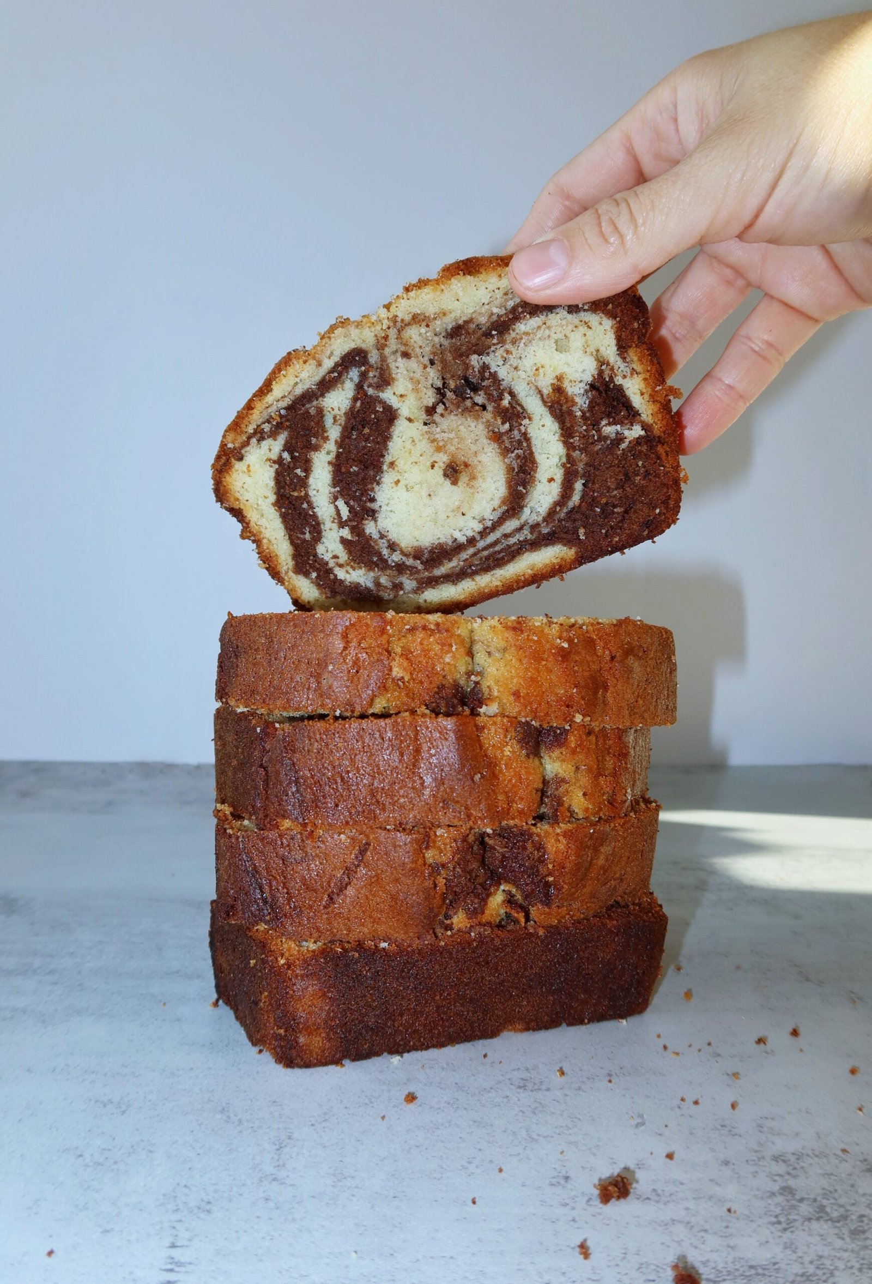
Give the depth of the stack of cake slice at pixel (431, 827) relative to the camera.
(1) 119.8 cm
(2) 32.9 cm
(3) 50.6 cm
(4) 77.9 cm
2
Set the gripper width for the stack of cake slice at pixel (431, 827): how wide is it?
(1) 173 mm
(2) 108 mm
2
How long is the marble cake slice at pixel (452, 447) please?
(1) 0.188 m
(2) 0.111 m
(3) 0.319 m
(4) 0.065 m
2
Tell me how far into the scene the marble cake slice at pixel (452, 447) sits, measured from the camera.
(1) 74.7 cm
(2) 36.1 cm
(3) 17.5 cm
2
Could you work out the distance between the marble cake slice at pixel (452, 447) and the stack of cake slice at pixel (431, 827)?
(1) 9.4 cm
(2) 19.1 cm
1
